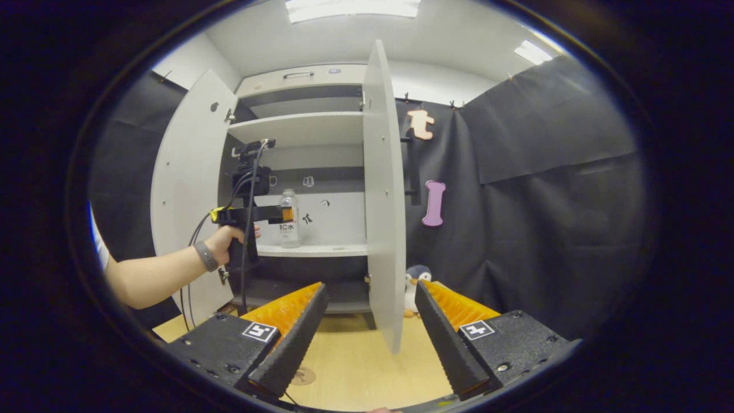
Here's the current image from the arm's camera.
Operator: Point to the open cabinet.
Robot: (301,129)
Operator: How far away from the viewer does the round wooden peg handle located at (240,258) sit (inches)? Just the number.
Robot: Not in frame
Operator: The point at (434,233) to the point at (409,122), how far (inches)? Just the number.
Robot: 32.0
